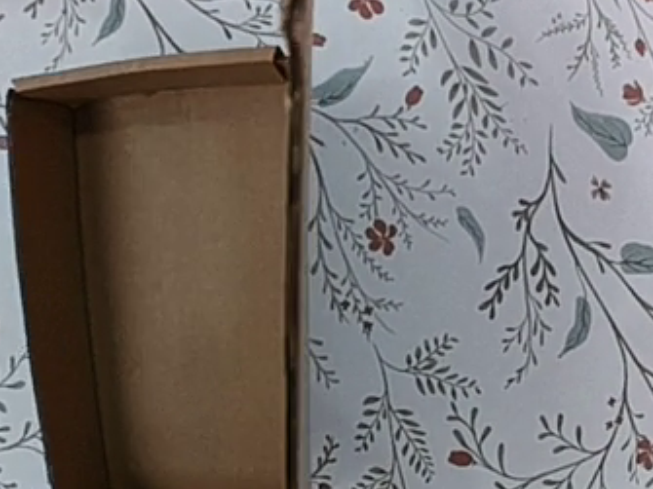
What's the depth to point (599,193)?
0.281 metres
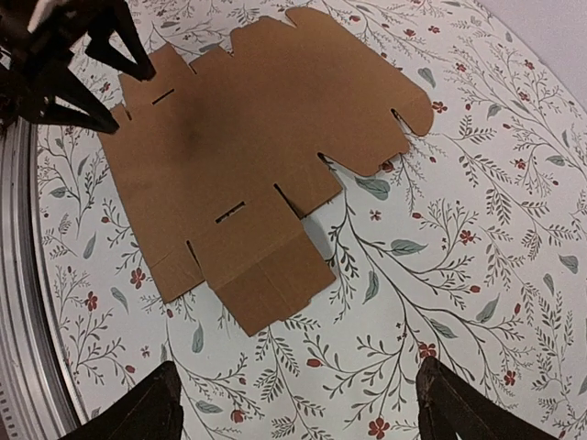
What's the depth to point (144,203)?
0.288 metres
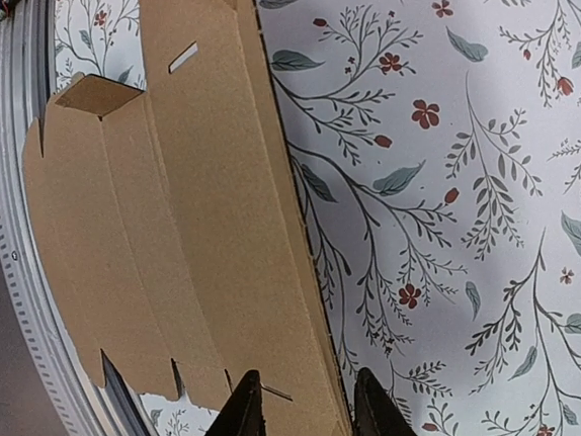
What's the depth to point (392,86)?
0.180 metres
